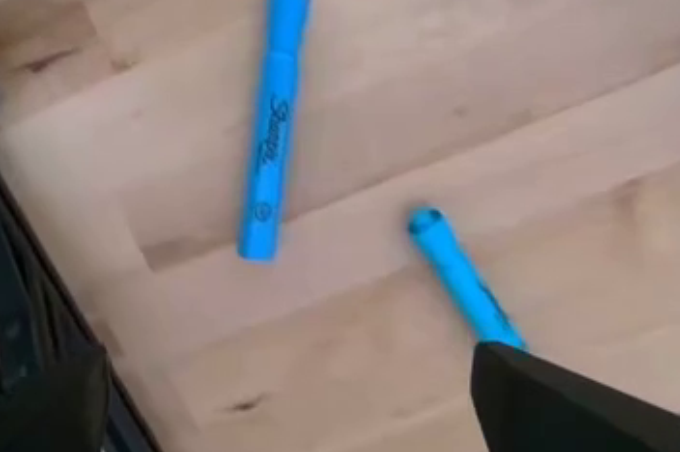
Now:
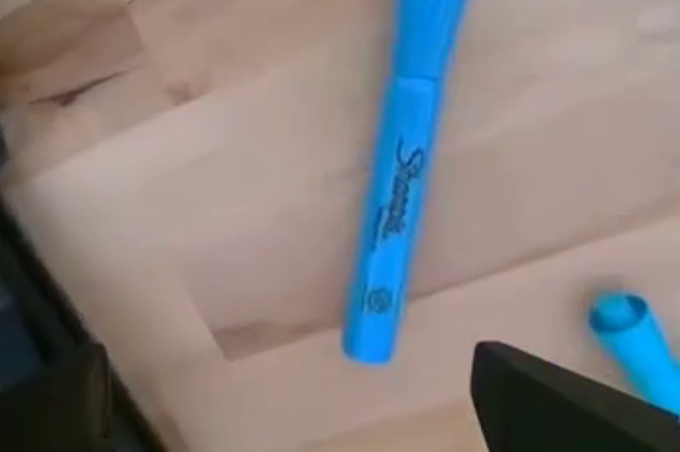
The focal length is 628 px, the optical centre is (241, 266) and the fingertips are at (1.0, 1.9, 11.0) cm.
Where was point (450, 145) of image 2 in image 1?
[305, 106]
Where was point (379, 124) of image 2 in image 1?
[258, 85]
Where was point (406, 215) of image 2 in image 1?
[278, 148]
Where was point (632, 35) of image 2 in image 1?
[418, 32]
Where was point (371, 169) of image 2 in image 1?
[254, 117]
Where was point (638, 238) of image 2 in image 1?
[434, 169]
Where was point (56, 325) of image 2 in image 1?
[25, 241]
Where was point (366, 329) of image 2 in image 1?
[254, 234]
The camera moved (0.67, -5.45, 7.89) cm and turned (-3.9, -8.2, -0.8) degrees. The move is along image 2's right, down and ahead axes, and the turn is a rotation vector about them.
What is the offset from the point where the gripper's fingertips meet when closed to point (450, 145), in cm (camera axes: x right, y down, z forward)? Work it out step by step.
Same point in image 1: (305, 106)
Lens distortion: small
Without the rotation = (305, 106) rotated by (3.9, 8.2, 0.8) degrees = (403, 56)
Shift in y = 56 - 145 = -89 px
Pixels from centre = 56 - 266 = -210 px
Depth = (focal length × move down - pixels from centre × move ahead) / shift = (628 × (-5.45) - (-210) × 7.89) / (-89) = (-3422.6 - (-1656.9)) / (-89) = -1765.7 / (-89) = 19.8 cm
Right of the camera = (x - centre x) × depth / focal length = (450 - 241) × 19.8 / 628 = 6.6 cm
Down from the camera = (y - centre y) × depth / focal length = (145 - 266) × 19.8 / 628 = -3.8 cm
Offset = (right, down, depth) - fingertips = (6.6, -3.8, 19.8) - (1.0, 1.9, 11.0) = (5.6, -5.7, 8.8) cm
Between the fingers? no
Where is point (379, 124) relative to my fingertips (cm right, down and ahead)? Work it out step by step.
Same point in image 1: (258, 85)
Lens distortion: small
Without the rotation = (258, 85) rotated by (3.9, 8.2, 0.8) degrees = (353, 35)
Shift in y = 35 - 124 = -89 px
Pixels from centre = 35 - 266 = -231 px
Depth = (focal length × move down - pixels from centre × move ahead) / shift = (628 × (-5.45) - (-231) × 7.89) / (-89) = (-3422.6 - (-1822.59)) / (-89) = -1600.01 / (-89) = 18.0 cm
Right of the camera = (x - centre x) × depth / focal length = (379 - 241) × 18.0 / 628 = 4.0 cm
Down from the camera = (y - centre y) × depth / focal length = (124 - 266) × 18.0 / 628 = -4.1 cm
Offset = (right, down, depth) - fingertips = (4.0, -4.1, 18.0) - (1.0, 1.9, 11.0) = (3.0, -6.0, 7.0) cm
Between the fingers? no
